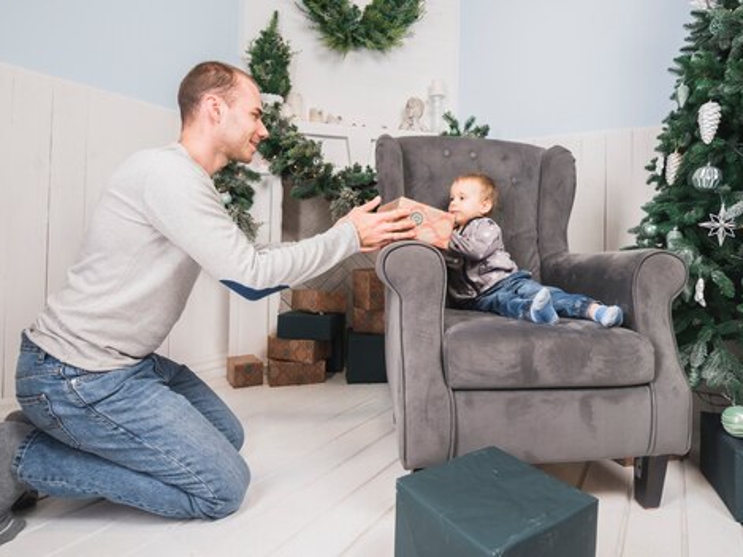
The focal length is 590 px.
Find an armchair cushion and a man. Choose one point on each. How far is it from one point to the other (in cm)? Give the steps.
Armchair cushion: at (541, 353), depth: about 145.0 cm
Man: at (132, 314), depth: about 141.1 cm
Gap in the image plane: about 99.6 cm
Depth gap = 145.0 - 141.1 = 3.9 cm
Straight-line distance = sqrt(gap in the image plane^2 + depth gap^2) = sqrt(99.6^2 + 3.9^2) = 99.7 cm
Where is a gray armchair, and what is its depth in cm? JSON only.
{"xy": [528, 358], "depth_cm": 144.5}
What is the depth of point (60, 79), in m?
2.16
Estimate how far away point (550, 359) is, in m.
1.45
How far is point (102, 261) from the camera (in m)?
1.42
